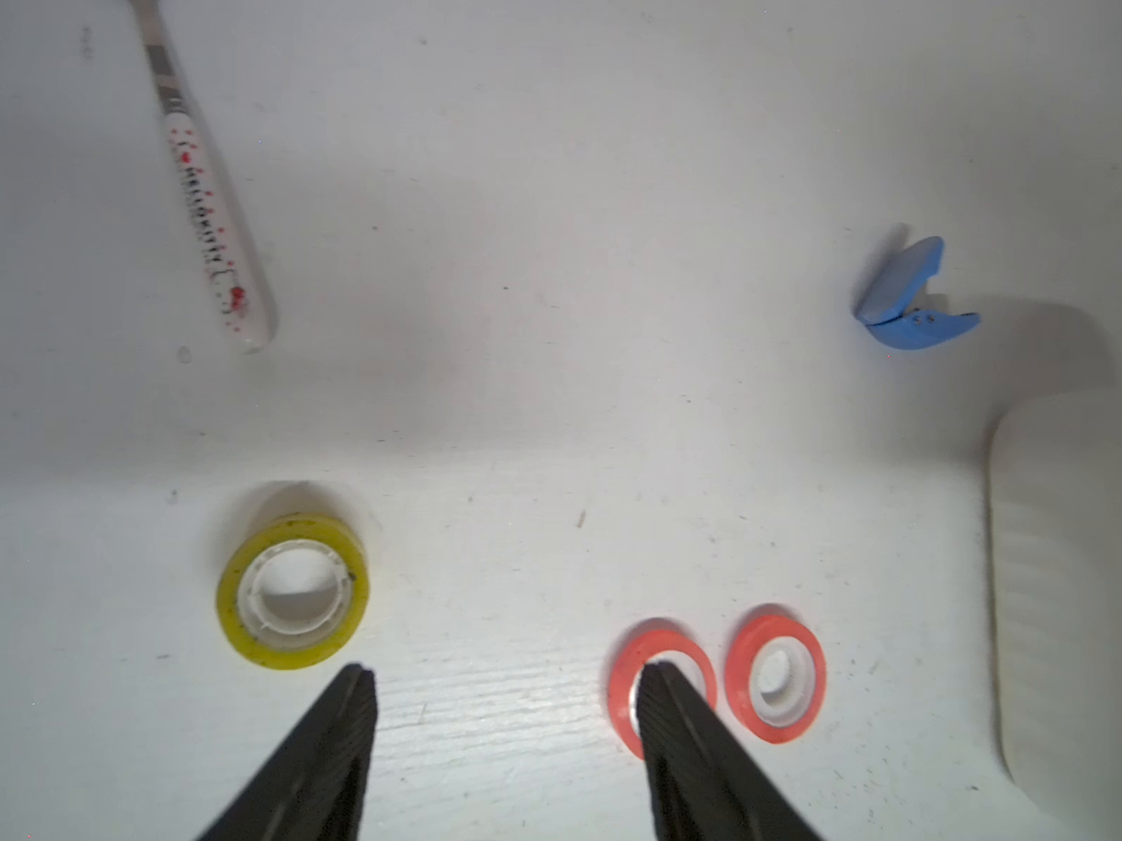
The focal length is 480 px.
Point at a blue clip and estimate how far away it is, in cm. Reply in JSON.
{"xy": [915, 329], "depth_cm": 24.7}
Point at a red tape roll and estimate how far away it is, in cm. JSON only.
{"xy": [661, 640], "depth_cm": 21.4}
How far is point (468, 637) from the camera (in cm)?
19.6
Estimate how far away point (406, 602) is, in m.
0.190
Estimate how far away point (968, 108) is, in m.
0.300
